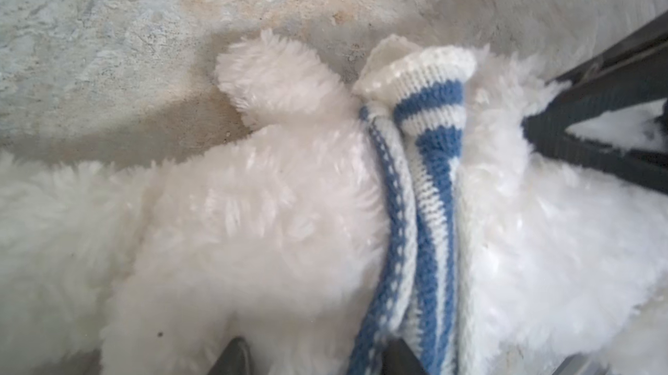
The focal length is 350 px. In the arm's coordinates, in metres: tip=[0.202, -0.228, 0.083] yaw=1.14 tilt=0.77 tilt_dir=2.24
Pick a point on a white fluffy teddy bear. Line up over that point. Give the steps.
White fluffy teddy bear: pixel (3, 263)
Going straight down, the gripper lands at: (311, 357)
Offset right in the image: about -0.085 m
Offset up in the image: about 0.022 m
Image right, in the arm's axes = (cos(yaw), sin(yaw)) = (cos(1.14), sin(1.14)) = (0.418, 0.909)
Image up, in the arm's axes = (-sin(yaw), cos(yaw)) = (-0.909, 0.418)
Move = offset right * image right + offset up * image up = -0.085 * (0.418, 0.909) + 0.022 * (-0.909, 0.418) = (-0.056, -0.068) m
New position = tip + move = (0.202, -0.228) + (-0.056, -0.068) = (0.146, -0.296) m
Distance to move = sqrt((-0.056)^2 + (-0.068)^2) = 0.088 m
Lined up before moving (within 0.02 m)? 0.088 >= 0.02, so no
